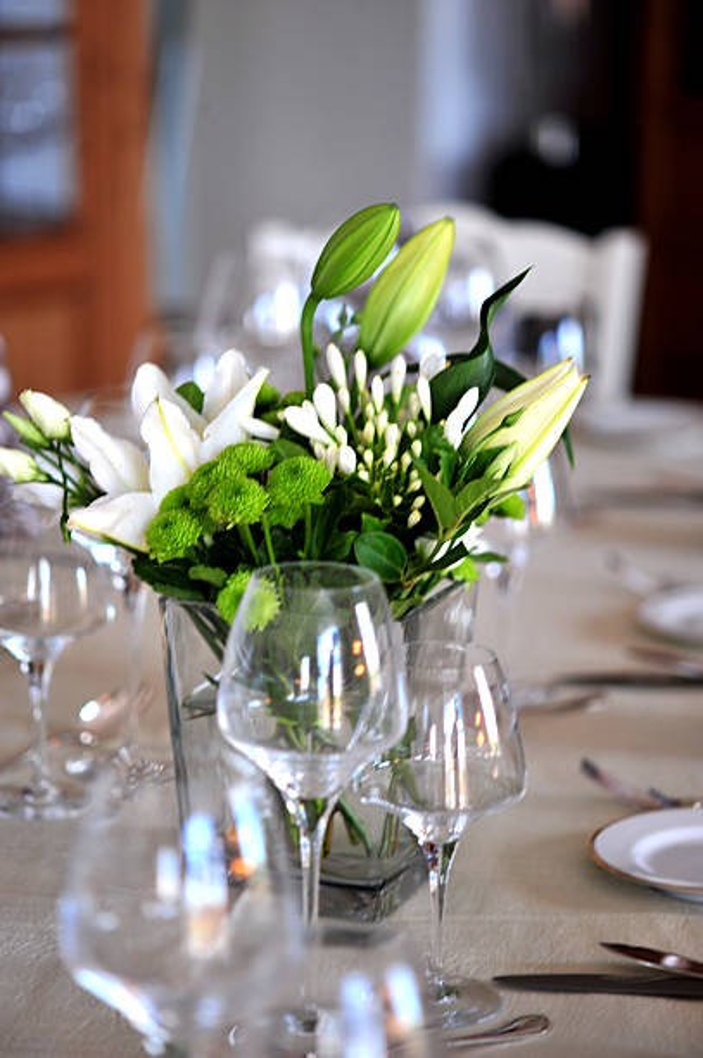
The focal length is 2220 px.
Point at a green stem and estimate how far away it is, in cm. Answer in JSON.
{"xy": [308, 341], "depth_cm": 109.4}
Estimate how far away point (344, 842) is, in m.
1.123
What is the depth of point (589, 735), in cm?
137.9
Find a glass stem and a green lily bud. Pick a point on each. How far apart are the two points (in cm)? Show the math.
Glass stem: pixel (437, 898), depth: about 105.1 cm
Green lily bud: pixel (406, 293), depth: about 113.0 cm
Offset in the image plane: about 29.5 cm
Depth offset = 113.0 - 105.1 = 7.9 cm
Distance = sqrt(offset in the image plane^2 + depth offset^2) = sqrt(29.5^2 + 7.9^2) = 30.5 cm
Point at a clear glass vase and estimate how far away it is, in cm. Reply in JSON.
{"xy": [206, 759], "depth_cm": 111.0}
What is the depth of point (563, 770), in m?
1.321
